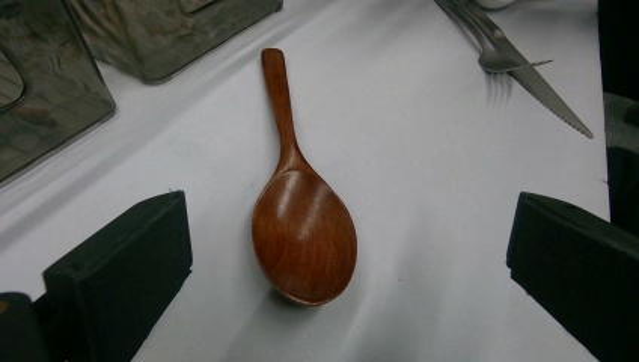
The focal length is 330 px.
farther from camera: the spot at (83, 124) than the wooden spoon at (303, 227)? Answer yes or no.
yes
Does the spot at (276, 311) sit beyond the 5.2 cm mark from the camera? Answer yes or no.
yes
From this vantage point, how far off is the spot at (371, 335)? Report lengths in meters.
~0.122 m
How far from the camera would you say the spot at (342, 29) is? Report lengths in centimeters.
~27.1 cm
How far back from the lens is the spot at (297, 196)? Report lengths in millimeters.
~142 mm
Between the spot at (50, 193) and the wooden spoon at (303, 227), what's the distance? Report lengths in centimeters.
~12.1 cm
